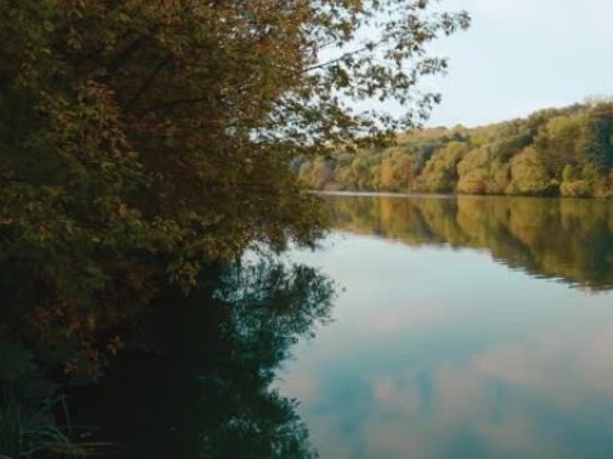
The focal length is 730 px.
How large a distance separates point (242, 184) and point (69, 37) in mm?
4577

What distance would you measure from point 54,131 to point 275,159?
510 cm

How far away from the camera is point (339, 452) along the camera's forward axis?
1073 centimetres

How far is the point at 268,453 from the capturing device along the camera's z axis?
34.9 ft

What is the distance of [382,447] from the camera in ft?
35.7

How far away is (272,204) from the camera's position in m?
12.9

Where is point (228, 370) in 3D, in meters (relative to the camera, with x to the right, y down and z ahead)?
(-1.59, 2.87, 14.90)

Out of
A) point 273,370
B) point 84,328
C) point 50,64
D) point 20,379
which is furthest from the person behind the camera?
point 273,370

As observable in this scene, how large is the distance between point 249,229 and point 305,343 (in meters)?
4.58

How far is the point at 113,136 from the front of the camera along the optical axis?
9012mm

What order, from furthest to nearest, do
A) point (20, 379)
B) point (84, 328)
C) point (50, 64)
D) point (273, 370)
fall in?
point (273, 370)
point (84, 328)
point (20, 379)
point (50, 64)

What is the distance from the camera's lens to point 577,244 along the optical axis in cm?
3712

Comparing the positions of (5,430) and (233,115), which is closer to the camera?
(5,430)

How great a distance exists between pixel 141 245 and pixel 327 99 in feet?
16.5

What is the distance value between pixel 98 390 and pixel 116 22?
6833 mm

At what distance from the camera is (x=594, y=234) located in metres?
42.1

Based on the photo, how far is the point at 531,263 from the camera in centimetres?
3140

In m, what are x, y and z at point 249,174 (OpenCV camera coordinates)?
(-1.01, -0.99, 13.01)

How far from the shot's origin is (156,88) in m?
11.8

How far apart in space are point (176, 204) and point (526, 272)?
20557mm

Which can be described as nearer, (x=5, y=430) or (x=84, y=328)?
(x=5, y=430)

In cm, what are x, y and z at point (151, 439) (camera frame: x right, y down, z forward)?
(-232, 316, 1103)

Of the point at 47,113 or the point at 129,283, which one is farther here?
the point at 129,283
